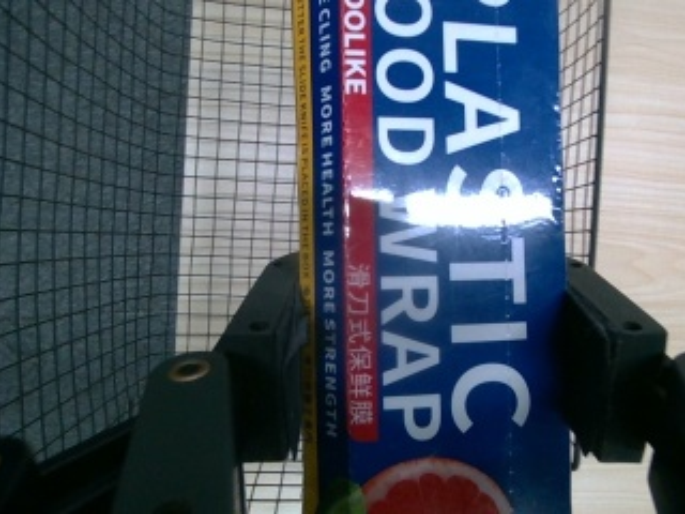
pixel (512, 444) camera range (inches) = 3.1
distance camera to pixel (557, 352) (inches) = 3.2
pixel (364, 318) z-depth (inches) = 3.0
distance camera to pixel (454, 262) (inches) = 3.1
